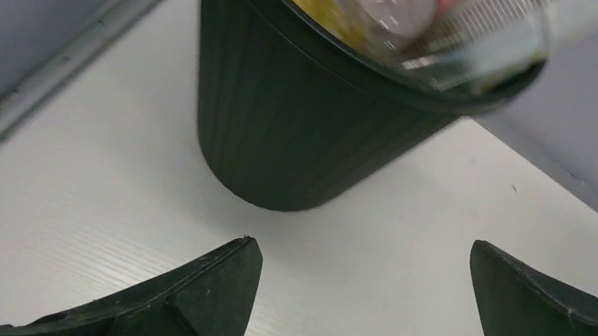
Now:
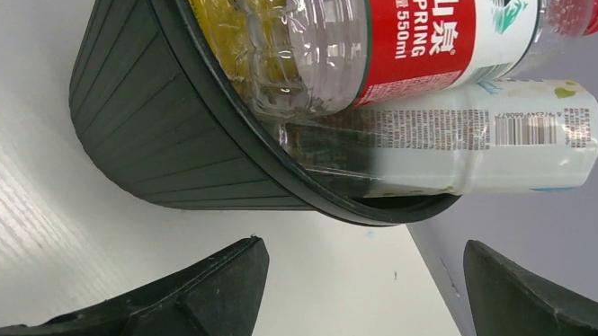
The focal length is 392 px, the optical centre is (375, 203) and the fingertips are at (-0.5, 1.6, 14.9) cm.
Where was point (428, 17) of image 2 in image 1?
out of view
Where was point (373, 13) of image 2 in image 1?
out of view
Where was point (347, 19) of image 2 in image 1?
out of view
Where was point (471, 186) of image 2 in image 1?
[555, 40]
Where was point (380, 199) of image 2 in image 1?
[482, 95]
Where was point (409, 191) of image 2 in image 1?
[503, 75]
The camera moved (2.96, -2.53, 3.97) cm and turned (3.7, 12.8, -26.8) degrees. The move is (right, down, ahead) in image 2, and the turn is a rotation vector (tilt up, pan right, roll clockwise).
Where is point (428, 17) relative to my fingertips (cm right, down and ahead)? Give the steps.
Match in image 1: out of view, so can't triangulate
Depth by eye ≈ 14.5 cm
Right of the camera = (x − centre x) × depth ÷ focal length = (428 − 375) × 14.5 ÷ 392 = 2.0 cm
Down from the camera = (y − centre y) × depth ÷ focal length = (17 − 203) × 14.5 ÷ 392 = -6.9 cm
Offset = (right, down, depth) − fingertips = (2.0, -6.9, 14.5) − (-0.5, 1.6, 14.9) = (2.5, -8.5, -0.4) cm
Would the fingertips close on that exact spot? no
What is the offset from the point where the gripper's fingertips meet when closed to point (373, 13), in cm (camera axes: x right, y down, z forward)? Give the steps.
Match in image 1: out of view, so can't triangulate
Depth by eye ≈ 13.7 cm
Right of the camera = (x − centre x) × depth ÷ focal length = (373 − 375) × 13.7 ÷ 392 = -0.1 cm
Down from the camera = (y − centre y) × depth ÷ focal length = (13 − 203) × 13.7 ÷ 392 = -6.6 cm
Offset = (right, down, depth) − fingertips = (-0.1, -6.6, 13.7) − (-0.5, 1.6, 14.9) = (0.4, -8.2, -1.2) cm
Would the fingertips close on that exact spot? no
